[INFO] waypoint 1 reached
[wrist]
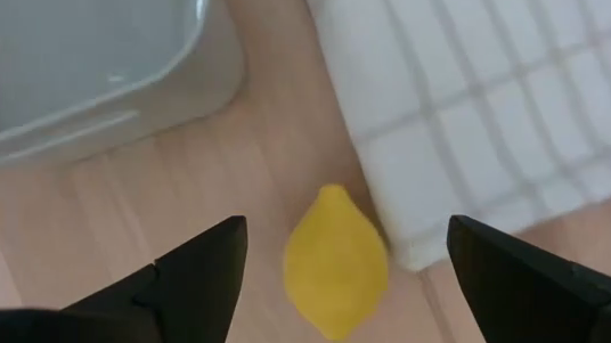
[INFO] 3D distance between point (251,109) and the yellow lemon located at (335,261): 8 centimeters
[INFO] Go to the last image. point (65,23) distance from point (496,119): 21 centimeters
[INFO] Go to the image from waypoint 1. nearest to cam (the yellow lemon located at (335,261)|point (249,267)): The yellow lemon located at (335,261)
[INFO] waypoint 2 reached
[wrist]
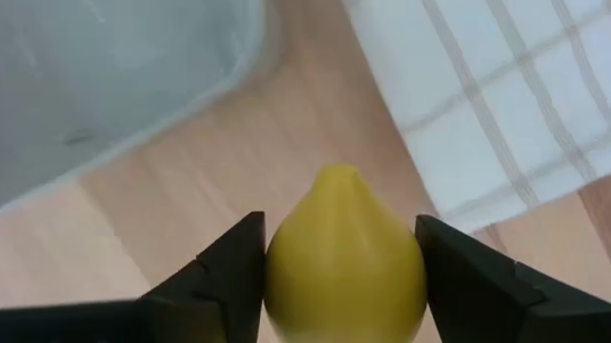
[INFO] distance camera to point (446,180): 17 centimeters
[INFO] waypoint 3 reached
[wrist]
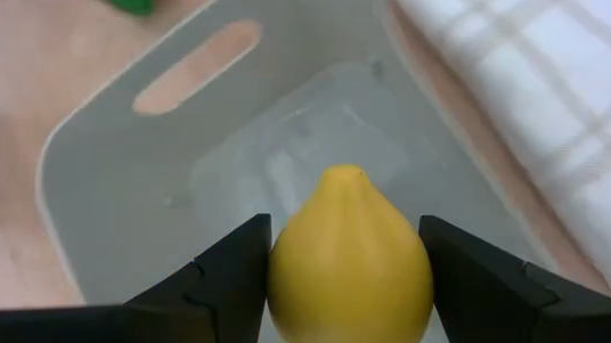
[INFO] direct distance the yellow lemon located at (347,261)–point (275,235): 10 centimeters
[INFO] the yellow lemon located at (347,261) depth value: 8 centimeters
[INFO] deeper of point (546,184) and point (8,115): Point (8,115)
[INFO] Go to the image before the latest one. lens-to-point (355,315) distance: 8 centimeters
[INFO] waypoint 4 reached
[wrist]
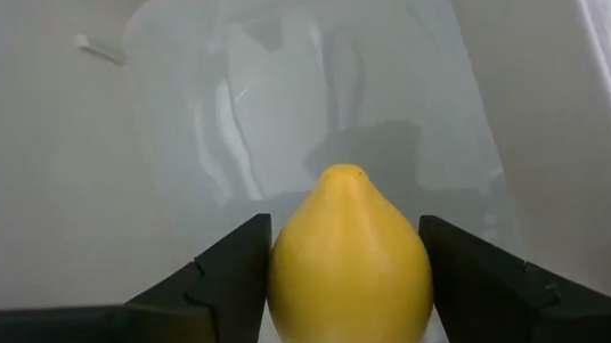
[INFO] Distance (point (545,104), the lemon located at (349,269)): 7 centimeters
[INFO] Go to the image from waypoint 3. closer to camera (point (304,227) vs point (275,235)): Point (304,227)
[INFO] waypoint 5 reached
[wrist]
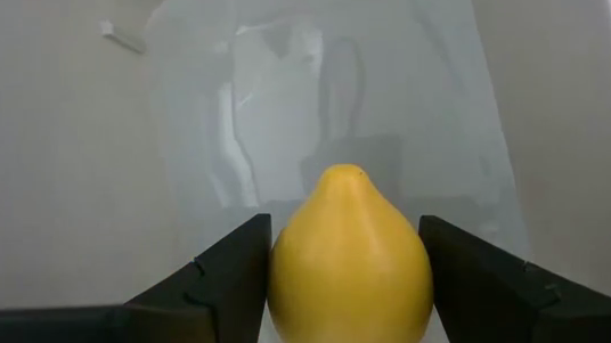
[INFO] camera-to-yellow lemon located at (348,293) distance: 8 centimeters
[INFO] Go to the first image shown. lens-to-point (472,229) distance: 9 centimeters
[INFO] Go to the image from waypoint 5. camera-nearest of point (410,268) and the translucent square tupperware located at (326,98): Point (410,268)
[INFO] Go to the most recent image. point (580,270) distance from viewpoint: 11 centimeters
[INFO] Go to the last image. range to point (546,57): 10 centimeters
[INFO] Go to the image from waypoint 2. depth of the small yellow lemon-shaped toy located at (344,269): 8 centimeters
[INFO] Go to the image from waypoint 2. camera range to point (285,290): 8 centimeters
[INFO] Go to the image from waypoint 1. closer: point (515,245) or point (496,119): Point (515,245)
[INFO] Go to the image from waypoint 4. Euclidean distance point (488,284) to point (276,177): 7 centimeters
